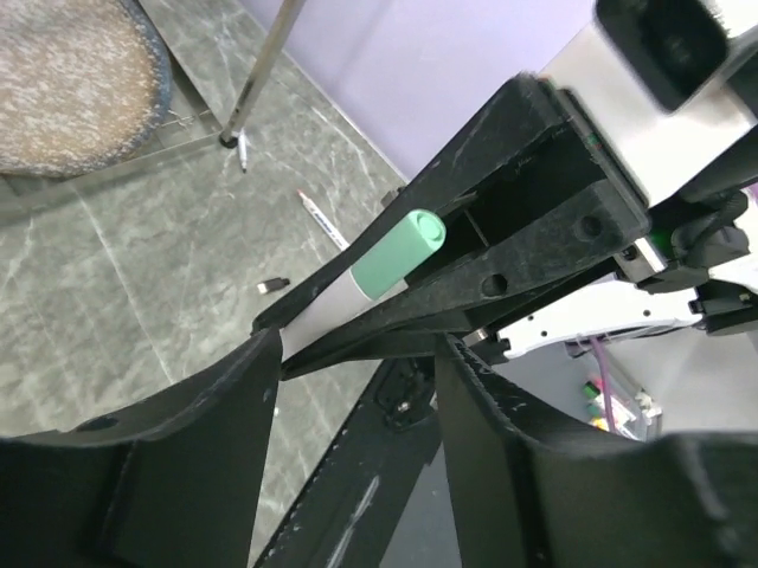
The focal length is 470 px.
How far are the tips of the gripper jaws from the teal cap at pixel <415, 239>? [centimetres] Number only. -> 4.3
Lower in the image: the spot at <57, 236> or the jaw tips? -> the jaw tips
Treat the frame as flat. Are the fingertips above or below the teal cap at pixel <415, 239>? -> below
